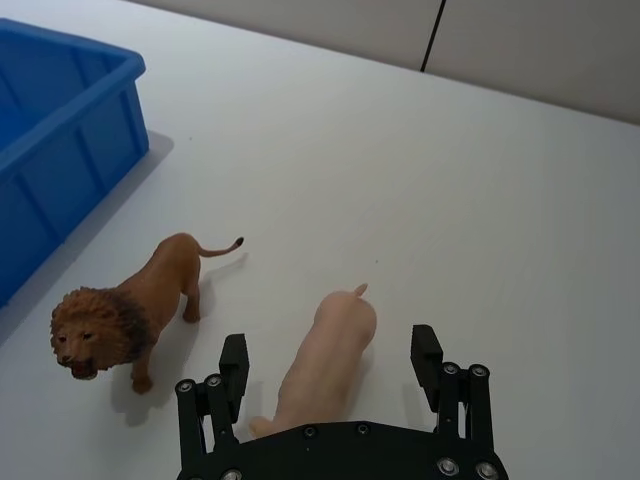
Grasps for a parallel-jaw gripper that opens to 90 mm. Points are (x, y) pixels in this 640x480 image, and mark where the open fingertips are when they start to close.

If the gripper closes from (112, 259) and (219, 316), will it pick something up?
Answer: Yes

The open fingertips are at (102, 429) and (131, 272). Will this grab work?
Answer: No

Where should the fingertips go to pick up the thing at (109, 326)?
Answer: [[83, 280], [207, 331]]

